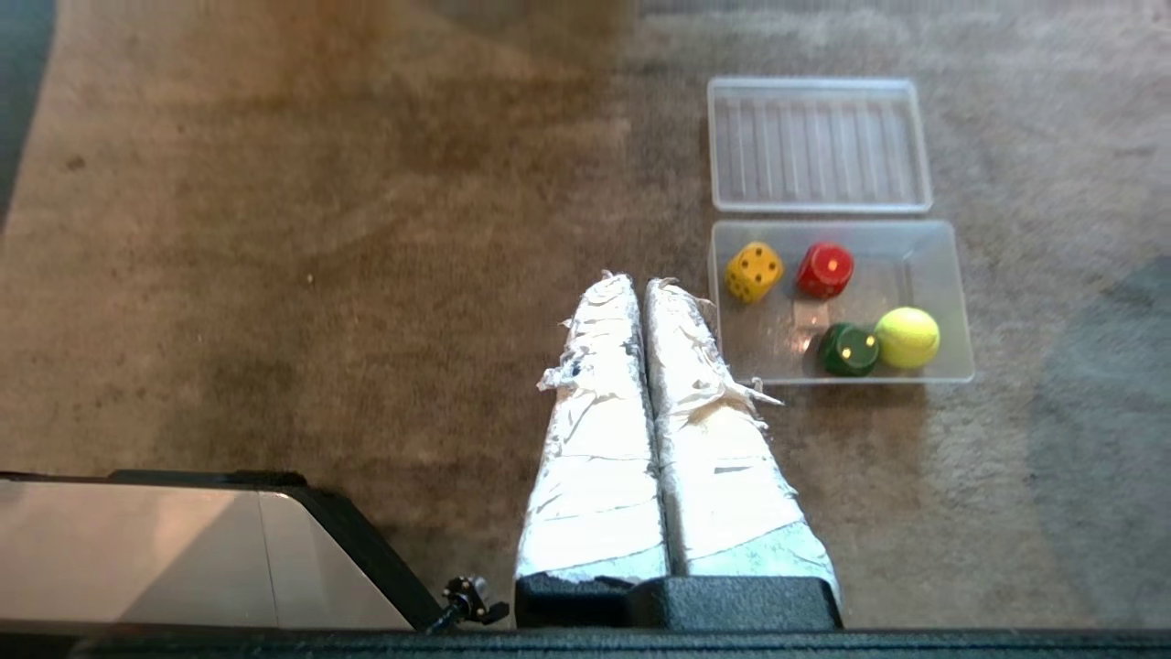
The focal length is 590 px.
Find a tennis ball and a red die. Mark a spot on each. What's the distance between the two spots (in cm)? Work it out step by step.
Tennis ball: pixel (907, 336), depth ≈ 64.4 cm
Red die: pixel (823, 269), depth ≈ 66.5 cm
Difference across the image ≈ 11.2 cm
Depth difference = 66.5 - 64.4 = 2.1 cm
Total distance = √(difference across the image² + depth difference²) = √(11.2² + 2.1²) = 11.4 cm
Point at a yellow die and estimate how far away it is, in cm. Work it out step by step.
Pixel: (754, 272)
Edge pixels: (730, 294), (773, 250)
Span in pixels = √((773 - 730)² + (294 - 250)²) = 62 px
Physical span ≈ 6.8 cm
Distance from the camera = focal length × physical span / span in pixels = 590 × 6.8 / 62 = 64.7 cm
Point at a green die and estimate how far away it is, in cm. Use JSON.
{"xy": [849, 350], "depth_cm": 64.3}
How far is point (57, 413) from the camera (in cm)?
69.3
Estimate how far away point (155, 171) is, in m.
0.762
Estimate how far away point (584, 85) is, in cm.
78.2
